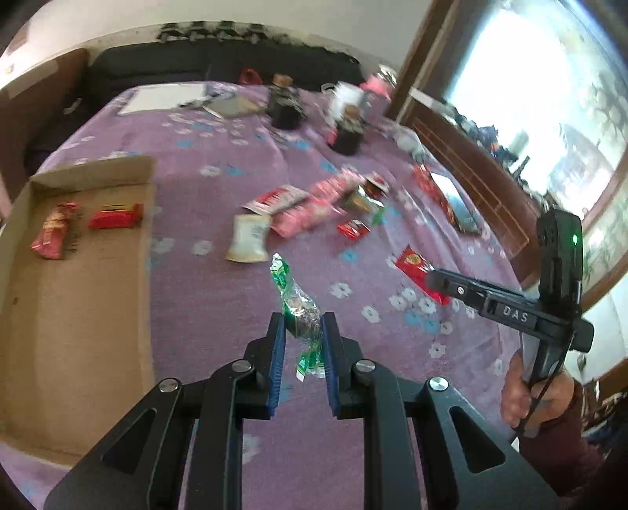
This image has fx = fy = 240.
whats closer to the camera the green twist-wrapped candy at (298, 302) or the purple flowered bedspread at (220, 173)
the green twist-wrapped candy
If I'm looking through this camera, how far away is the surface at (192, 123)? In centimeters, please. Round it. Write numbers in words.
thirty-six centimetres
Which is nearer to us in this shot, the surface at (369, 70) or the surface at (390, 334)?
the surface at (390, 334)
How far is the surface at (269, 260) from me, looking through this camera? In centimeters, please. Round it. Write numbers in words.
twenty-three centimetres
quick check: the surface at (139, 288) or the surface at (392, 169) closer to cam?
the surface at (139, 288)
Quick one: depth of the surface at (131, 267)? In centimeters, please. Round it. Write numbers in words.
eighteen centimetres
